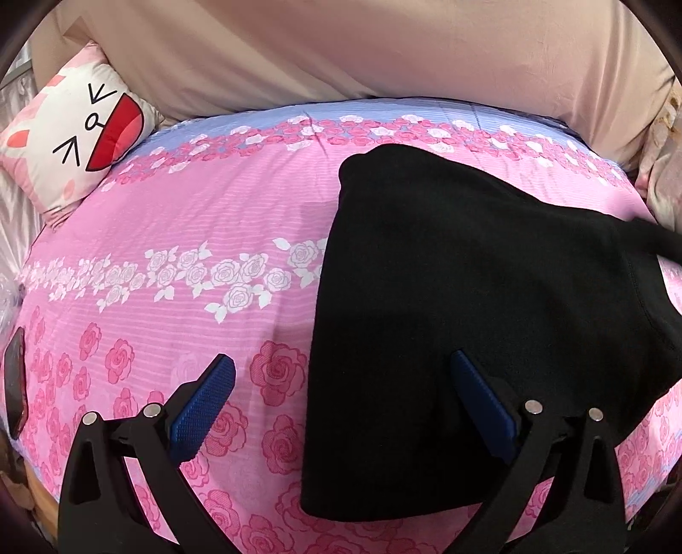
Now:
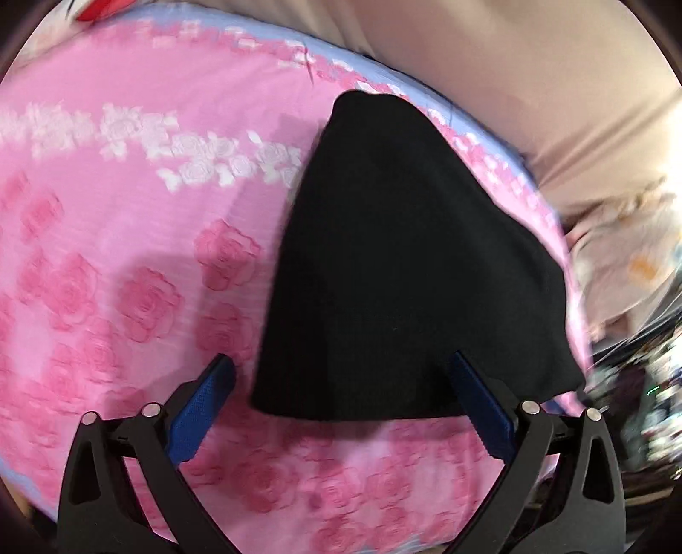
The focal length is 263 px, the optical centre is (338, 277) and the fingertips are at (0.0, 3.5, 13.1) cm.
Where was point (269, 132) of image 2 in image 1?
[294, 231]
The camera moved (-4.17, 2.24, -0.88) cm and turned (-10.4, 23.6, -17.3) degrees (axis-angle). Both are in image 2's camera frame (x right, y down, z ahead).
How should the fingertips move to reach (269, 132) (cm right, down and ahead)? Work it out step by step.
Match in image 1: (294, 231)
Lens distortion: too large to triangulate
Depth ~ 18.2 cm
Right of the camera ~ -5.5 cm
Down from the camera ~ -11.6 cm
From the fingertips = (right, down, depth) - fingertips = (-5.5, -11.6, 18.2) - (0.0, 3.5, 13.1) = (-5.5, -15.1, 5.1) cm
Between the fingers? no
